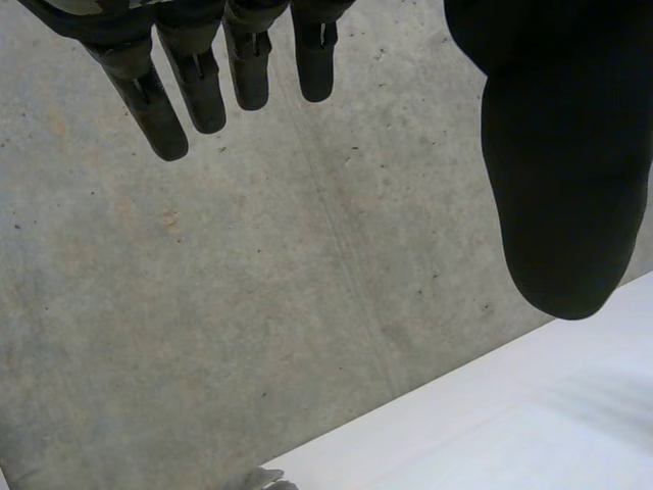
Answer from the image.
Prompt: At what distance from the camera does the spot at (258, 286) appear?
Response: Maybe 64.1 centimetres.

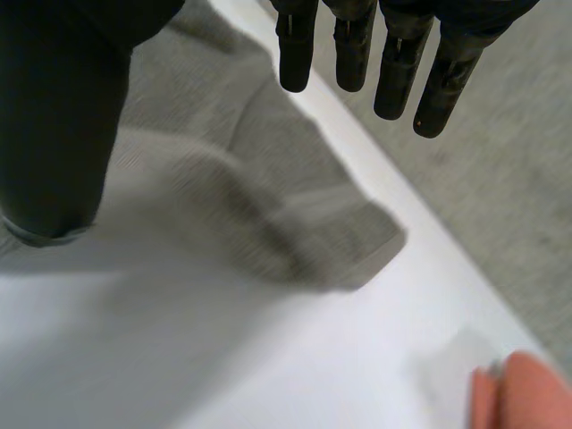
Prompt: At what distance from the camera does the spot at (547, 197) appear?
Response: Maybe 53.1 centimetres.

